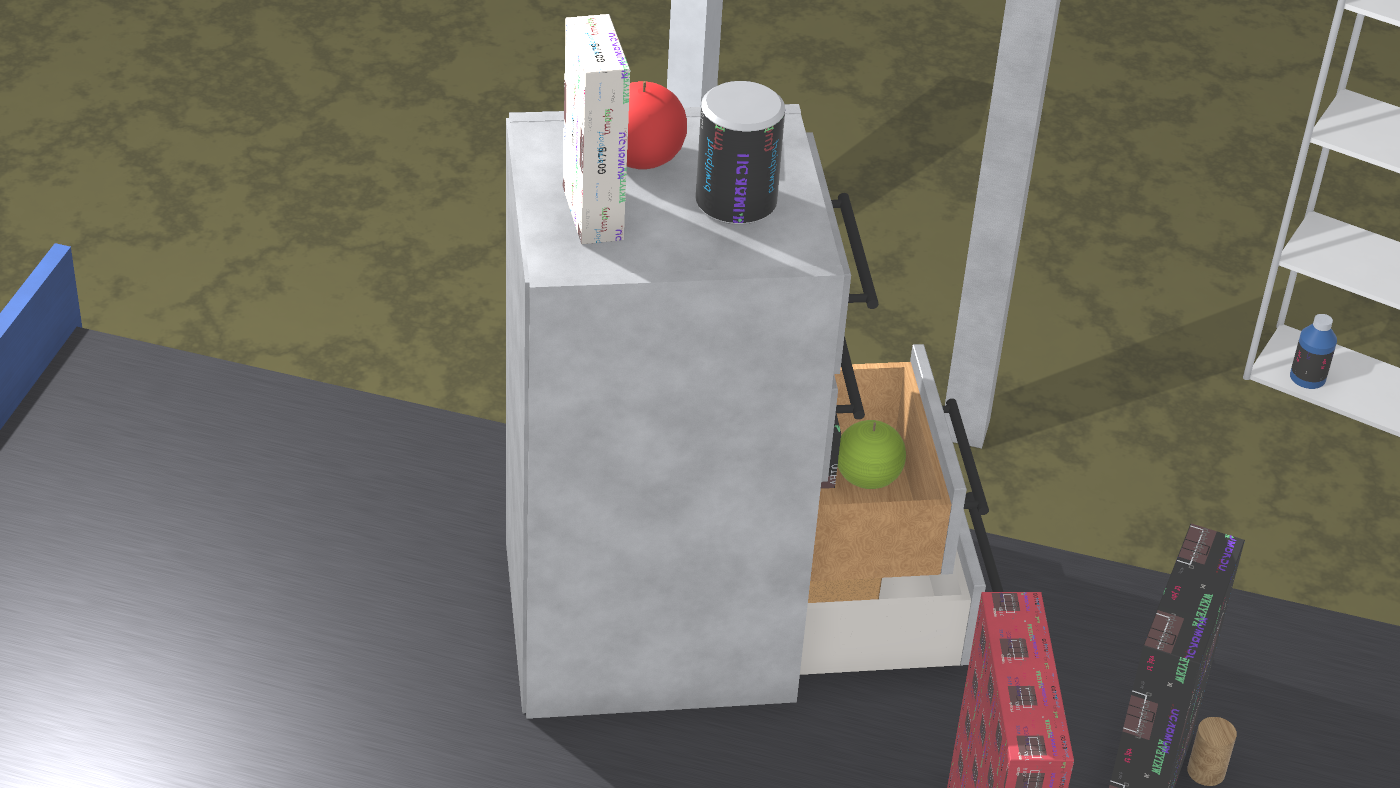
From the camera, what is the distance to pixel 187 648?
8.580ft

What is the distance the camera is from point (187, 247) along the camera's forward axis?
447.5 cm

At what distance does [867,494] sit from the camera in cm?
261.6

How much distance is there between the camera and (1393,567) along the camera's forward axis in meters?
4.020

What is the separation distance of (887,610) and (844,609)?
0.045m

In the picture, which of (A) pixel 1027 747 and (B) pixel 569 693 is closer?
(A) pixel 1027 747

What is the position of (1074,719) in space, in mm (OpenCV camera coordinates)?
(383, 333, 2603)

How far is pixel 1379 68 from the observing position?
5098 mm

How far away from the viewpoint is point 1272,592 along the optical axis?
3.964 metres

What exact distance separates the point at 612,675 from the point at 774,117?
0.631 metres

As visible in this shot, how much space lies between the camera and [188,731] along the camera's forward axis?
2.532 metres

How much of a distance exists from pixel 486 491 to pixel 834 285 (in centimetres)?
70.3

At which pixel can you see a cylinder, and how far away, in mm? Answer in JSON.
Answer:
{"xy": [1211, 751], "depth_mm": 2513}

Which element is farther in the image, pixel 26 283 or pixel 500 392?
pixel 500 392

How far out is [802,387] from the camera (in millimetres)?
2316

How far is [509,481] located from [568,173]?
460 mm

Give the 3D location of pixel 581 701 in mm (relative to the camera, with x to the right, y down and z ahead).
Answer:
(-119, 309, 2560)

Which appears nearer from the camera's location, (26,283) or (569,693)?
(569,693)
